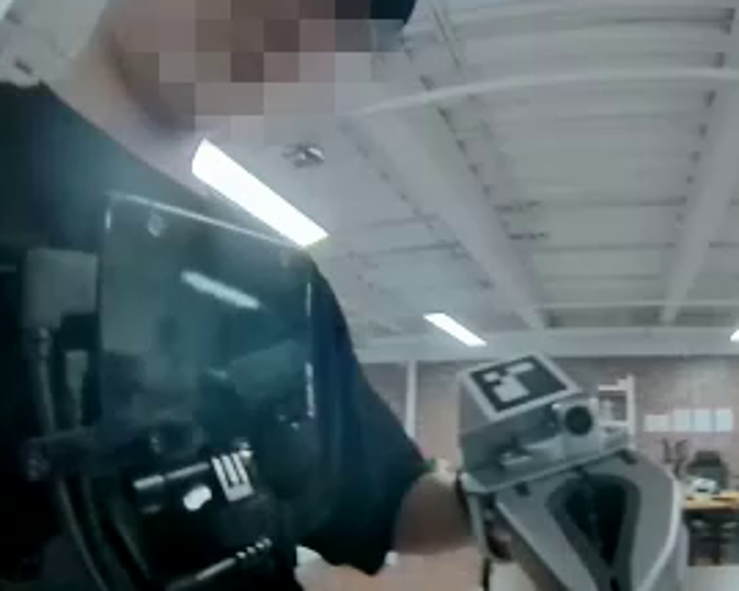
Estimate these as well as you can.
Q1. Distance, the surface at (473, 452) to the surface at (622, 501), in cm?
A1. Somewhere around 9.4 cm.

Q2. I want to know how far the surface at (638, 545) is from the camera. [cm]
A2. 10.7 cm, roughly.

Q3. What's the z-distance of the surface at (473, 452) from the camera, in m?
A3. It's about 0.223 m away.

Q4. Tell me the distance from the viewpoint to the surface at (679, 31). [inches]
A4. That's 55.0 in.

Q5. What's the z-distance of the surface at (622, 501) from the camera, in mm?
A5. 146 mm.

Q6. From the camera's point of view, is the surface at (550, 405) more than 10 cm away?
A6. Yes.

